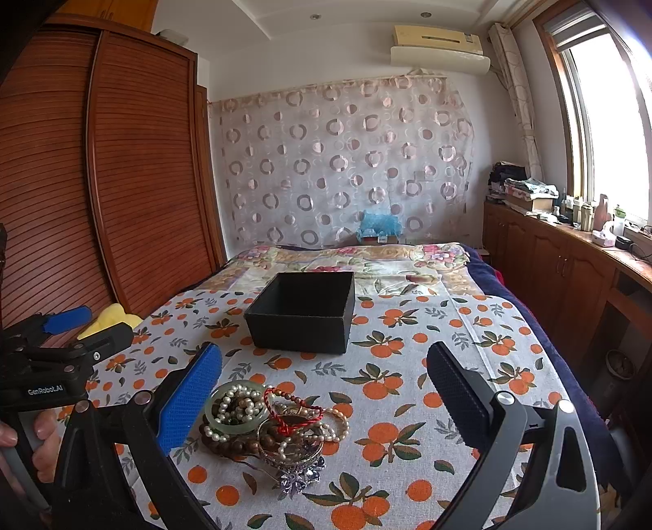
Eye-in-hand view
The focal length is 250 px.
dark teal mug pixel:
no dark teal mug visible
camera-to-point at [231, 437] distance (metres):
0.19
the point at [412, 306] → the point at [218, 215] length (metres):
2.35
viewer distance to the floral quilt at [346, 261] (metres):
1.39
